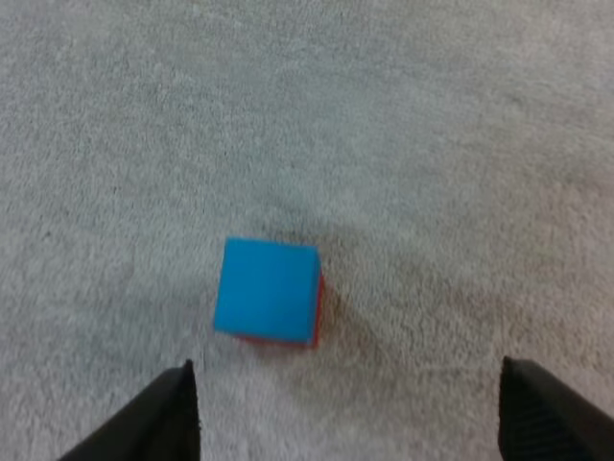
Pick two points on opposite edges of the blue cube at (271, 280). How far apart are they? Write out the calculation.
Physical size ≈ 4.2 cm
Edges: (264, 340), (276, 242)
Size in pixels = √((276 − 264)² + (340 − 242)²) = 99 px
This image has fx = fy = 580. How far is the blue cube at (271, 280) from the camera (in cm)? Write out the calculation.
Distance from the camera = focal length × physical size ÷ size in pixels = 580 × 4.2 ÷ 99 = 24.6 cm
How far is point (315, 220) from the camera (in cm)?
33.4
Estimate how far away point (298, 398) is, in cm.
31.3
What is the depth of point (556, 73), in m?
0.348
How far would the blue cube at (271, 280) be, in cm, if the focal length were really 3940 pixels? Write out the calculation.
Distance from the camera = focal length × physical size ÷ size in pixels = 3940 × 4.2 ÷ 99 = 167.2 cm
